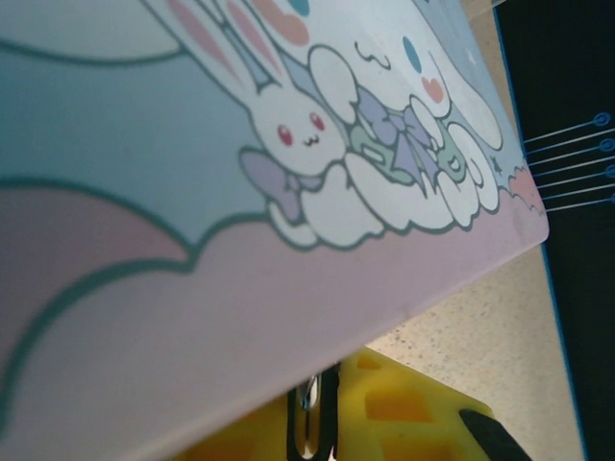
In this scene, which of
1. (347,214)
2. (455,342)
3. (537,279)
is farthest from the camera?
(537,279)

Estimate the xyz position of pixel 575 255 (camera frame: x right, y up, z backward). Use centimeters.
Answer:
(38.2, -3.7, -52.8)

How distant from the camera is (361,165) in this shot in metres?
0.07

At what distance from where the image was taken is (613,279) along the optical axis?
49.8 centimetres

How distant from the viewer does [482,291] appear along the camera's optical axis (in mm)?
315

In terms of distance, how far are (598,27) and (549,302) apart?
38.6 cm

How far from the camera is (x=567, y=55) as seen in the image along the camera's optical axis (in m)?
0.54

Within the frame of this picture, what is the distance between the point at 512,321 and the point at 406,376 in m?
0.34

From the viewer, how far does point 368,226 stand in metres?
0.07

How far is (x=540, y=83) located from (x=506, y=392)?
474 mm

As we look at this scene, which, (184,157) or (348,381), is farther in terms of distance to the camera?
(348,381)

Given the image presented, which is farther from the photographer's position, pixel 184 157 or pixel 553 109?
pixel 553 109

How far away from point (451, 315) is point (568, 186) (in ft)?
1.33

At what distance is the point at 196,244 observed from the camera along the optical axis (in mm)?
43

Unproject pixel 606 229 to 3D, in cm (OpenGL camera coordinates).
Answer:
(40.8, 0.1, -50.5)

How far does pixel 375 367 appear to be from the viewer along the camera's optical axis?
7.6 centimetres

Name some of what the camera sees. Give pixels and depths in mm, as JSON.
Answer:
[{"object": "padlock", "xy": [312, 416], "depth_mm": 67}]

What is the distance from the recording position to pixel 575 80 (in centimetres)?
53.2
